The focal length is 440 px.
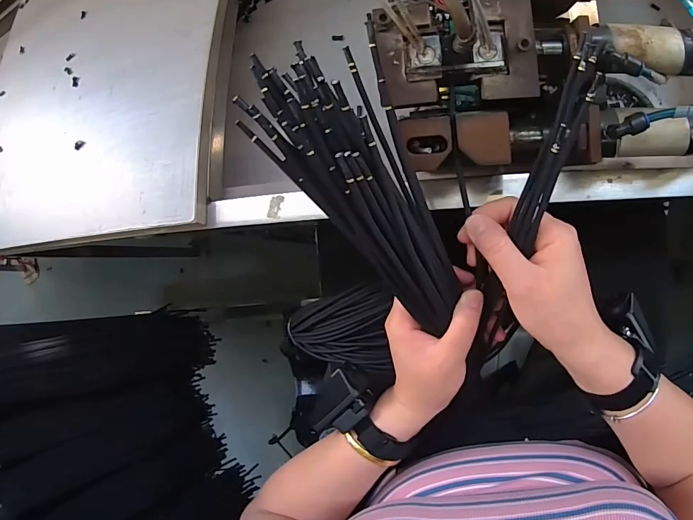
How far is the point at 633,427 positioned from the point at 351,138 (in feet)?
0.975

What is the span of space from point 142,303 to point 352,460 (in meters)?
1.070

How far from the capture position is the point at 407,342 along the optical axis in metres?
0.316

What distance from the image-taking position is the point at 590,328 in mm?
252

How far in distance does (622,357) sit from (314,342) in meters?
0.342

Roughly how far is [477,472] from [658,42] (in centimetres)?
37.1

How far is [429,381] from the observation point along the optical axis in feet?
1.013

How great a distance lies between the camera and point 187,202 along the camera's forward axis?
0.370m

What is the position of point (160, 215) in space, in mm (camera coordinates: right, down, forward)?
(-177, -38, 379)

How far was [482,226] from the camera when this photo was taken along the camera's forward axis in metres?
0.268

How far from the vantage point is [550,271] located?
0.821 feet

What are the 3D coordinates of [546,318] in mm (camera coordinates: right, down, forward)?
(125, 38, 252)

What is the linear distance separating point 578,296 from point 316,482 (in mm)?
269

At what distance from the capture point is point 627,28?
0.695ft

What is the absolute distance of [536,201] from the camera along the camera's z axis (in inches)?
9.63

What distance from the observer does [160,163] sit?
384 millimetres

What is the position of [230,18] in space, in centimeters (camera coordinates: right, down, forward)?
(-13.6, -25.4, 40.5)
